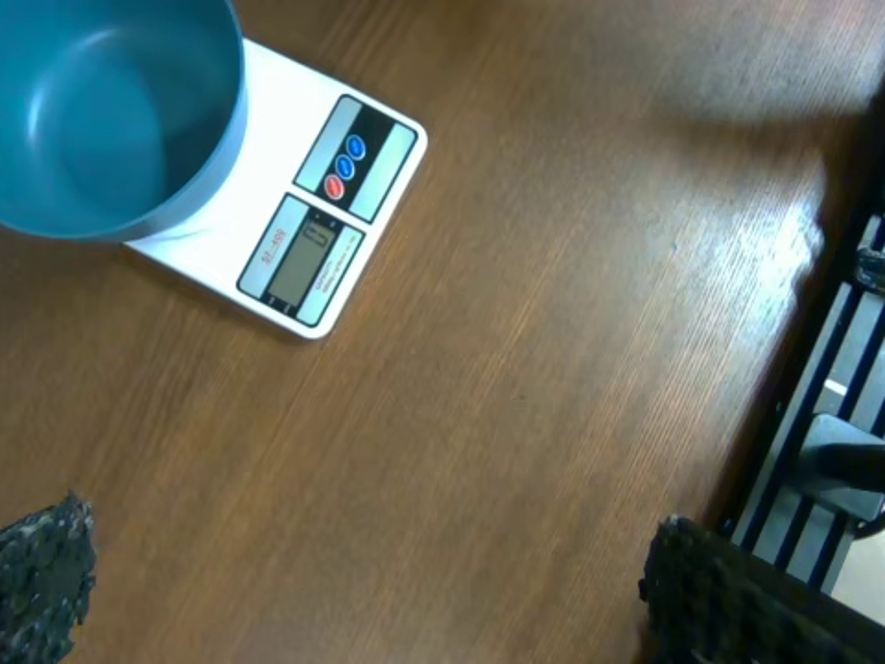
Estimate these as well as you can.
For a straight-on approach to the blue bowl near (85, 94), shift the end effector eighteen centimetres to the left and four centimetres up.
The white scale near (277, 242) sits twenty-nine centimetres from the gripper's fingertips.
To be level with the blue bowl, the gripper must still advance thirty-two centimetres.
